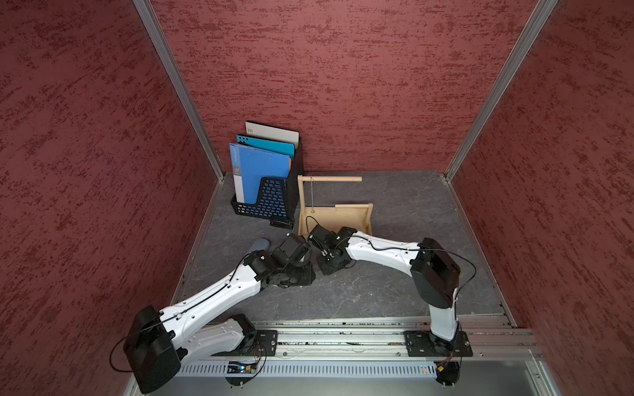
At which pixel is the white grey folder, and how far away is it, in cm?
(263, 131), 99.8 cm
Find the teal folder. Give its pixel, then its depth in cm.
(270, 146), 91.9 cm
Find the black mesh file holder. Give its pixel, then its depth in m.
(279, 201), 0.942 m
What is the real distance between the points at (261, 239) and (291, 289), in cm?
24.4
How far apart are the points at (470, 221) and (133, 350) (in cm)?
122.7
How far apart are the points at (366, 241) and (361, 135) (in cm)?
63.0
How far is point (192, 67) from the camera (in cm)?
86.5
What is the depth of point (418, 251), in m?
0.510
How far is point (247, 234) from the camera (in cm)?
101.4
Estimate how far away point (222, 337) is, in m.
0.573
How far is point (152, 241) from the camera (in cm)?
77.9
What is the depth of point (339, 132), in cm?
107.4
